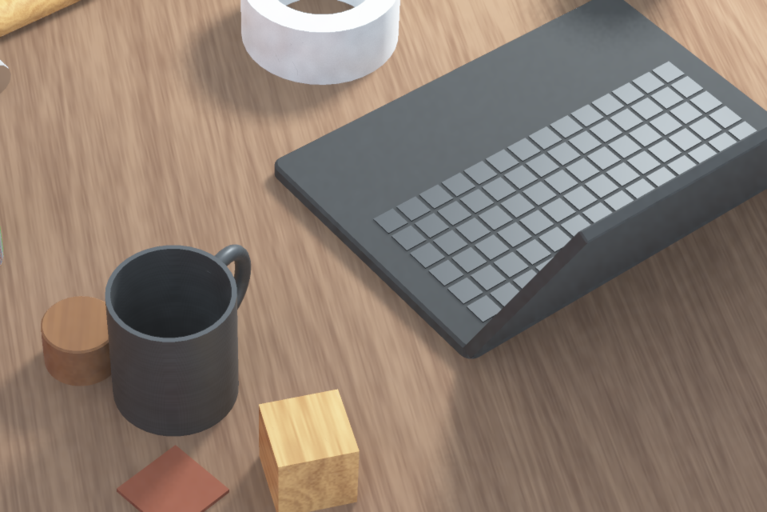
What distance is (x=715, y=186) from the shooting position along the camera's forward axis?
129.7 cm

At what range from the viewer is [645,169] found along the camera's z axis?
4.797 ft

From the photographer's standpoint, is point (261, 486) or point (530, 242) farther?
point (530, 242)

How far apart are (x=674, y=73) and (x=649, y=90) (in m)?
0.027

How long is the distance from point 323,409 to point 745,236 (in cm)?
33.9

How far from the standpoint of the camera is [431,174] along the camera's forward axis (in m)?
1.453

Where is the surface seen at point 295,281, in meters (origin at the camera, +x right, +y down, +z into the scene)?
(-0.056, 0.016, 1.398)

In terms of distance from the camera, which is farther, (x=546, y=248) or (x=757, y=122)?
(x=757, y=122)

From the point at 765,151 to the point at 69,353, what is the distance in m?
0.429

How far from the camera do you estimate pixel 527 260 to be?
1400mm

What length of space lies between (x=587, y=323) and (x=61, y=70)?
1.377 feet

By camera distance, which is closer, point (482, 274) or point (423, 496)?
point (423, 496)

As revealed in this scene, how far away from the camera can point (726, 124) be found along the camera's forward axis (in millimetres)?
1495

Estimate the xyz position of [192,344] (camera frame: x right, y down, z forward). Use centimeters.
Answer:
(-10.9, 5.0, 125.2)

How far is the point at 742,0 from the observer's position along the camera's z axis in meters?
1.608

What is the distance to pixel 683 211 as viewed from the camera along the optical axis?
1314 millimetres

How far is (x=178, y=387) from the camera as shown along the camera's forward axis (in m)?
1.275
